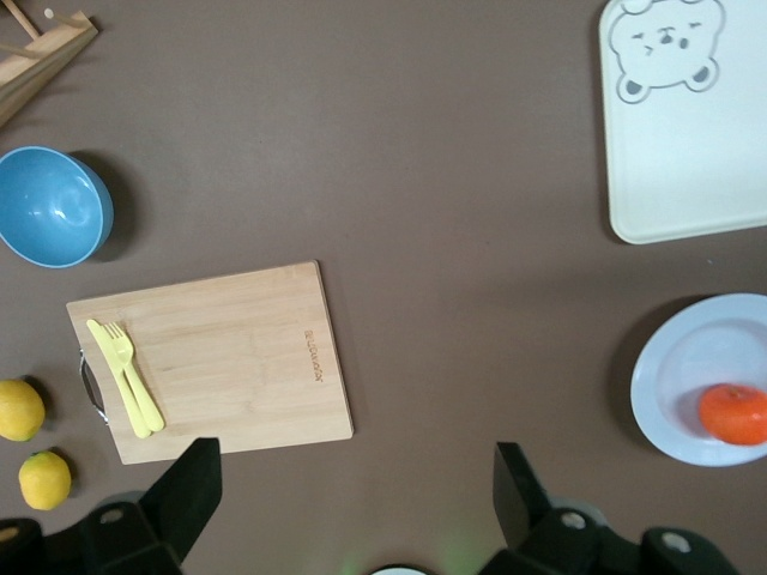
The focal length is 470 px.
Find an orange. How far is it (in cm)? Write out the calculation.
Pixel: (731, 410)
Endpoints: (732, 383), (732, 443)
Size in the image = 443 - 383 = 60 px
Real size: about 7.3 cm
Distance = focal length * real size / size in the image = 470 * 7.3 / 60 = 57.2 cm
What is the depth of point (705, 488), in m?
0.615
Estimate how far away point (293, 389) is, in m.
0.598
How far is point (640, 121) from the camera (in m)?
0.506
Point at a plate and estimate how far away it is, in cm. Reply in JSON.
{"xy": [712, 344], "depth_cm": 55.7}
